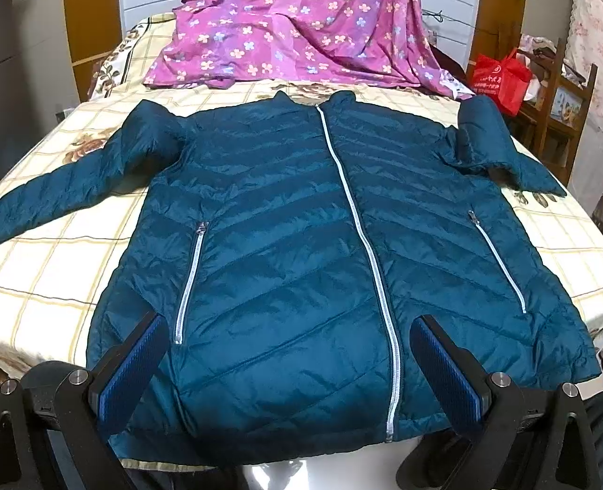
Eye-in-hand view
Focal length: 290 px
Prompt: Work out whether the point at x=319, y=70 or the point at x=355, y=208 is the more distant one.
(A) the point at x=355, y=208
(B) the point at x=319, y=70
Response: B

Prompt: Estimate the distance that separates the point at x=437, y=388 and the point at x=381, y=381.
(A) 6cm
(B) 14cm
Response: B

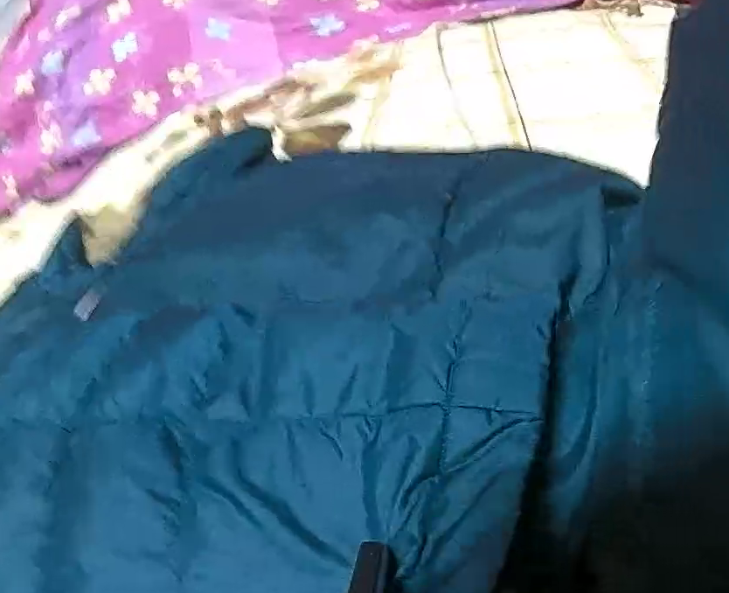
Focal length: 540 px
Prompt: Work out whether the point at x=340, y=504 or the point at x=467, y=255 is the more distant one.
(A) the point at x=340, y=504
(B) the point at x=467, y=255
Response: B

Prompt: Estimate the distance that separates the point at x=698, y=401 and the point at x=340, y=504.
(A) 11cm
(B) 43cm
(C) 21cm
(D) 5cm
Response: A

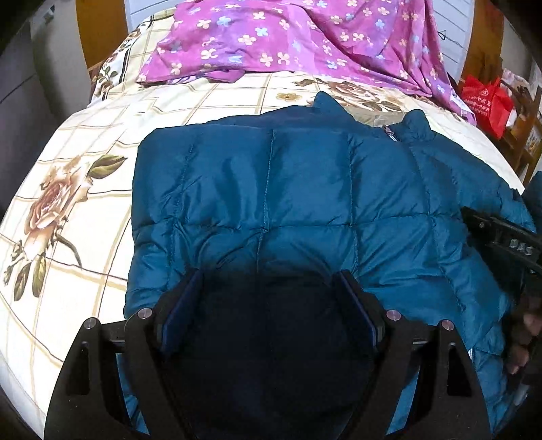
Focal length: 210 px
Prompt: Work out whether the point at x=348, y=85 or the point at x=166, y=338 is the more distant one.
(A) the point at x=348, y=85
(B) the point at x=166, y=338
Response: A

Prompt: Estimate the distance that separates the point at x=336, y=77 and the point at x=146, y=118.
(A) 87cm
(B) 57cm
Response: B

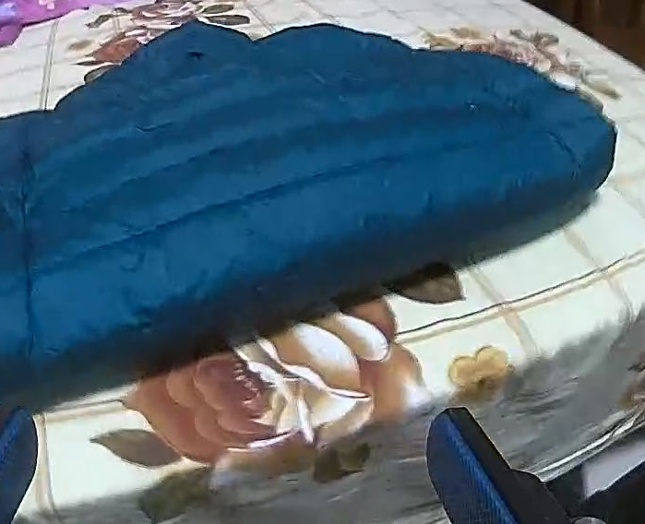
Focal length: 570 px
Prompt: Work out whether the point at x=22, y=151 or the point at x=178, y=343 is the more distant one.
(A) the point at x=178, y=343
(B) the point at x=22, y=151
Response: B

Prompt: Estimate the distance that separates the point at x=22, y=151 and the point at x=288, y=69.
(A) 75cm
(B) 42cm
(C) 24cm
(D) 134cm
Response: C

